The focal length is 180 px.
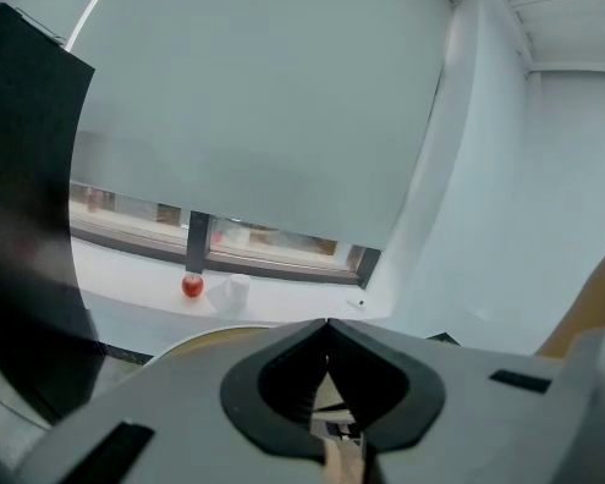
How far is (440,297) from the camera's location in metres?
0.961

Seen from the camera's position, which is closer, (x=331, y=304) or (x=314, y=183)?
(x=314, y=183)

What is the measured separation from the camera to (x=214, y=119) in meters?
0.539

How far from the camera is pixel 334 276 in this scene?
1.044 meters

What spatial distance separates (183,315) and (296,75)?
36.77 inches

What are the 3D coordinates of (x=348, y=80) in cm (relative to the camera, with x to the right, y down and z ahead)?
(17.0, -66.0, 57.7)

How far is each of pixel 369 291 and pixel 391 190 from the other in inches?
23.67

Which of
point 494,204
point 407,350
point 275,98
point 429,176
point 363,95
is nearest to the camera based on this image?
point 407,350

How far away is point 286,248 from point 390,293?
2.132 ft

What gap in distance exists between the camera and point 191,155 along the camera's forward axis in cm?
56.6

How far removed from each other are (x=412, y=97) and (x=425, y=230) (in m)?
0.679

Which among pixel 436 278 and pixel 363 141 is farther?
pixel 436 278

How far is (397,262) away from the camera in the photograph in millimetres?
878

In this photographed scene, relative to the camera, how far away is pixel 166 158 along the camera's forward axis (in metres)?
0.546

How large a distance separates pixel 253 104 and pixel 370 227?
2.413 feet

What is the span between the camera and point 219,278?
0.801 metres

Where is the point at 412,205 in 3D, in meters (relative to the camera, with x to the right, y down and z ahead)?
(0.562, -0.183, 0.831)

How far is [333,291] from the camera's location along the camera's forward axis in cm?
97.7

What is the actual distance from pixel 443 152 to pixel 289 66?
785mm

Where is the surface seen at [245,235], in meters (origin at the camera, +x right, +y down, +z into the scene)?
(-0.328, -0.037, 1.044)

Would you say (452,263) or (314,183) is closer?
(314,183)

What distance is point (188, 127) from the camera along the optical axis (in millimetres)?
528

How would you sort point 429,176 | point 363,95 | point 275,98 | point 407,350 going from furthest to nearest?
point 429,176, point 363,95, point 275,98, point 407,350
